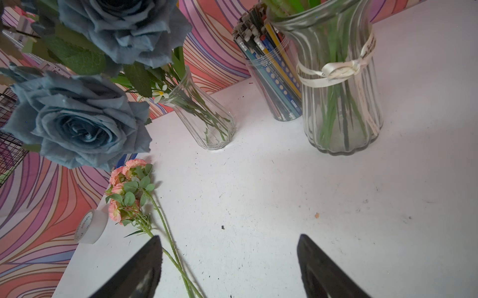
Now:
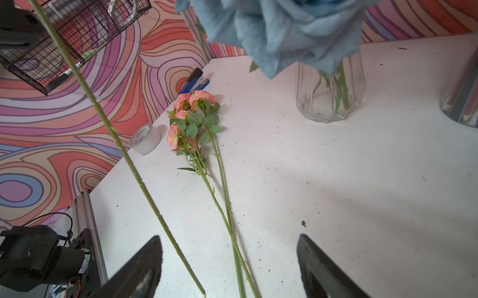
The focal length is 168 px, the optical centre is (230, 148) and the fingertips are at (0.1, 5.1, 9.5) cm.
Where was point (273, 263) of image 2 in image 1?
[211, 269]
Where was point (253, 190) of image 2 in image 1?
[188, 222]
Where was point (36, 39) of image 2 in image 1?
out of view
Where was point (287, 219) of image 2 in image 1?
[213, 231]
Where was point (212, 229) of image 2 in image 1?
[167, 273]
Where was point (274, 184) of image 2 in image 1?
[201, 209]
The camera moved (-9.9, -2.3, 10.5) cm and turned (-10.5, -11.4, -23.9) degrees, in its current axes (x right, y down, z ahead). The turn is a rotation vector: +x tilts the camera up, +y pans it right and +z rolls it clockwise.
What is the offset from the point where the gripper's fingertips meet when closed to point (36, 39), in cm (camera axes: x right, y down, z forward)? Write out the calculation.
In image 1: out of view, so can't triangulate
Depth by eye ≈ 15.2 cm
Right of the camera ≈ -17.7 cm
Down from the camera ≈ -9.3 cm
Offset = (right, down, depth) - fingertips = (-17.7, -9.3, 15.2) - (0.1, 5.1, 9.5) = (-17.8, -14.4, 5.7) cm
Between the fingers? no
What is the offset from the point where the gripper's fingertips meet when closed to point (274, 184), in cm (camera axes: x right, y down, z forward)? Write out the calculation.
In image 1: (201, 209)
Lens distortion: small
With the camera's turn undone = (201, 209) rotated by (10.5, 11.4, 23.9) degrees = (220, 167)
Parallax in x = 220 - 274 = -54 px
Pixels from centre = 220 - 230 = -10 px
Depth = (focal length * move right - pixels from centre * move ahead) / parallax = (168 * (-9.9) - (-10) * 10.5) / (-54) = (-1663.2 - (-105)) / (-54) = -1558.2 / (-54) = 28.9 cm
Right of the camera ≈ 7.6 cm
Down from the camera ≈ 5.8 cm
Offset = (right, down, depth) - fingertips = (7.6, 5.8, 28.9) - (0.1, 5.1, 9.5) = (7.5, 0.7, 19.4) cm
Between the fingers? no
